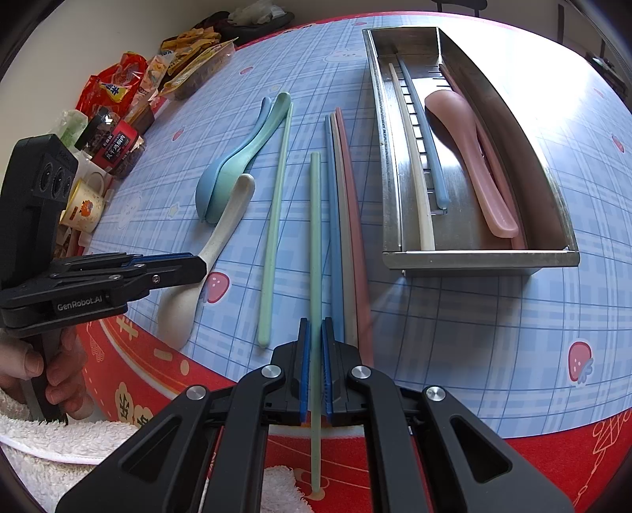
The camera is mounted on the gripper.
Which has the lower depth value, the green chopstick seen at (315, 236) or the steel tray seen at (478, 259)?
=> steel tray
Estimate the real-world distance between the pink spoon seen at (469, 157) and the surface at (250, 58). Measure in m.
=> 0.453
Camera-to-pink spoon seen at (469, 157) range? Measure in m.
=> 0.124
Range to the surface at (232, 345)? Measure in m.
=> 0.147
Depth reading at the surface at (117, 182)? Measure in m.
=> 0.349
